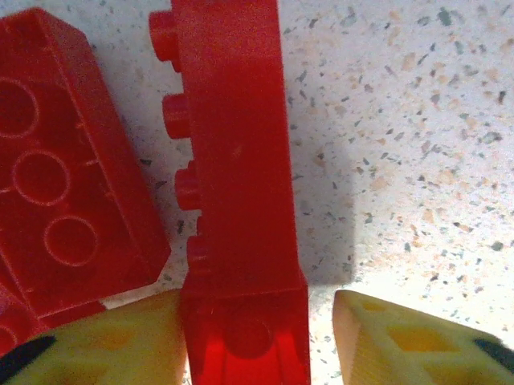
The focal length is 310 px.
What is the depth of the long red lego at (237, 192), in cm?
6.8
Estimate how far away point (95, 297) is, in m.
0.08
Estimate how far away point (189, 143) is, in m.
0.09
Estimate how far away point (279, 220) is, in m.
0.07
